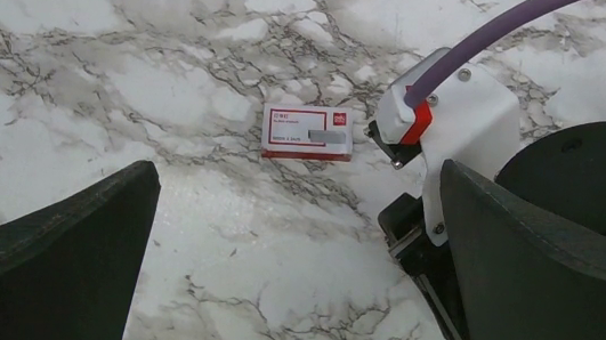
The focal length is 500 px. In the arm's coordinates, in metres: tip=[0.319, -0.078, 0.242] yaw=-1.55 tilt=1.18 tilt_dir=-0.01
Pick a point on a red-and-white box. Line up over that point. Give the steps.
Red-and-white box: at (305, 129)
Going straight down, the gripper lands at: (280, 227)
Error right in the picture ≈ 0.016 m
Error up in the picture ≈ 0.070 m
Picture right, in the arm's axes = (cos(yaw), sin(yaw)) = (cos(-1.55), sin(-1.55)) = (0.021, -1.000)
Picture up, in the arm's axes = (-sin(yaw), cos(yaw)) = (1.000, 0.021)
Move = error right × picture right + error up × picture up = 0.016 × (0.021, -1.000) + 0.070 × (1.000, 0.021) = (0.070, -0.015) m
New position = tip + move = (0.319, -0.078) + (0.070, -0.015) = (0.389, -0.093) m
Length of the move = √(0.070² + (-0.015)²) = 0.072 m
Lined up before the move (within 0.02 m)? 0.072 ≥ 0.02, so no
